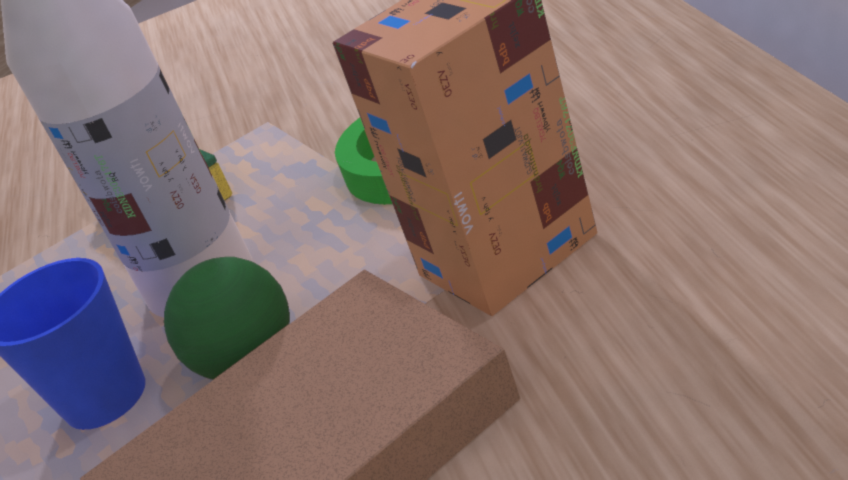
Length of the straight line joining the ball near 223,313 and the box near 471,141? 16.2cm.
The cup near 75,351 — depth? 57.1cm.
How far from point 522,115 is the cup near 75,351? 27.4cm.
